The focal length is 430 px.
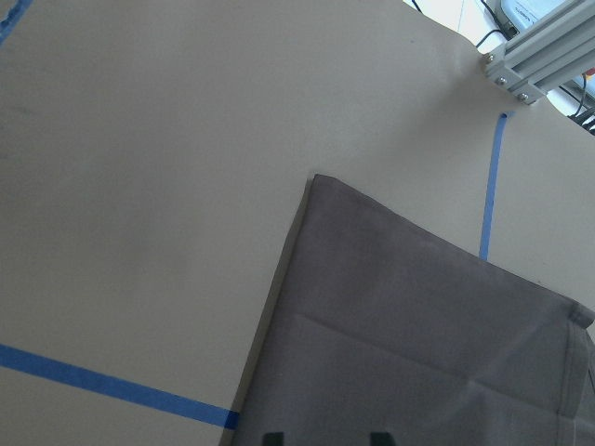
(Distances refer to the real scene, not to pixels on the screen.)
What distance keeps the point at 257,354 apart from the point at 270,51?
227mm

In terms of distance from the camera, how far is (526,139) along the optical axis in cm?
44.9

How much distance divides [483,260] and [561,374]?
0.415 ft

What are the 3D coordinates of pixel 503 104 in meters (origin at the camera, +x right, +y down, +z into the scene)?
(0.211, -0.125, 0.445)

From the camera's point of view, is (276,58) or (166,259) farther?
(276,58)

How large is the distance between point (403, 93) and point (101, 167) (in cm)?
26.3

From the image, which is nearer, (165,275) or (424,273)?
(165,275)

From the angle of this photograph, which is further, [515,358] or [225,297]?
[515,358]

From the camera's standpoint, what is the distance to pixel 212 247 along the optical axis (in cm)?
28.1

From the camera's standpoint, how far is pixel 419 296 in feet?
1.122

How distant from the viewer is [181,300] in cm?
26.5

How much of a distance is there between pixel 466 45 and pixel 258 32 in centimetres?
23.0

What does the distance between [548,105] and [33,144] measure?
0.498 m

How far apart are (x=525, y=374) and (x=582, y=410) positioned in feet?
0.245

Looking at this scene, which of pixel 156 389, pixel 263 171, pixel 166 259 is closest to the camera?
pixel 156 389

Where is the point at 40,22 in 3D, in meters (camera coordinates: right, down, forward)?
(-0.161, -0.127, 0.269)

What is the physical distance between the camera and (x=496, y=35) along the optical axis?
2.144 feet

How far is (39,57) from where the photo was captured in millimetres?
264

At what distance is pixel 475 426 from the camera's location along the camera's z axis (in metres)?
0.335

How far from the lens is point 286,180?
0.317 m

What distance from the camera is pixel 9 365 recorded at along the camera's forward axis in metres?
0.221

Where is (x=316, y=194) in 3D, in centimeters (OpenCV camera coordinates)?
(1.4, -2.3, 32.3)

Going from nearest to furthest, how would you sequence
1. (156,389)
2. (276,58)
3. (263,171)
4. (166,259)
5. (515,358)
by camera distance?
1. (156,389)
2. (166,259)
3. (263,171)
4. (276,58)
5. (515,358)
